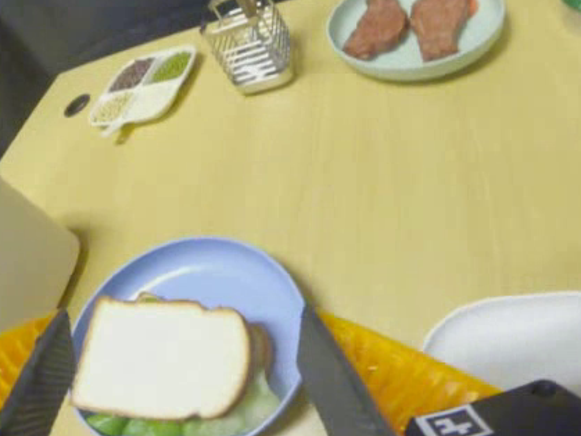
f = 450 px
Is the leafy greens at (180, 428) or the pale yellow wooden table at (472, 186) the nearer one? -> The leafy greens.
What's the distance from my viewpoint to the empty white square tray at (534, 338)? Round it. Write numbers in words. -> Twenty-five centimetres.
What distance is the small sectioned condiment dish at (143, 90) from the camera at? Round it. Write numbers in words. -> Fifty-six centimetres.
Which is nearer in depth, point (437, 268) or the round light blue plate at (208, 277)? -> Point (437, 268).
